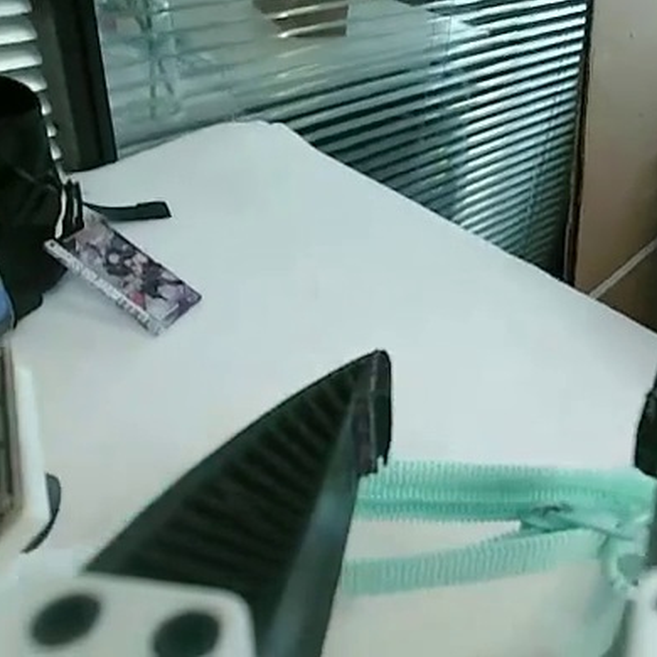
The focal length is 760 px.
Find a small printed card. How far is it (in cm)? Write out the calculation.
Position in the image: (137, 282)
Edges: (74, 234), (179, 316)
Apparent size = √((179 - 74)² + (316 - 234)²) = 133 px
Physical size ≈ 9.1 cm
Distance = focal length · physical size / apparent size = 760 · 9.1 / 133 = 52.0 cm
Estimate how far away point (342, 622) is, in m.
0.358
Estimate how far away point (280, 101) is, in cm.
84.0
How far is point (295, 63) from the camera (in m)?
0.831
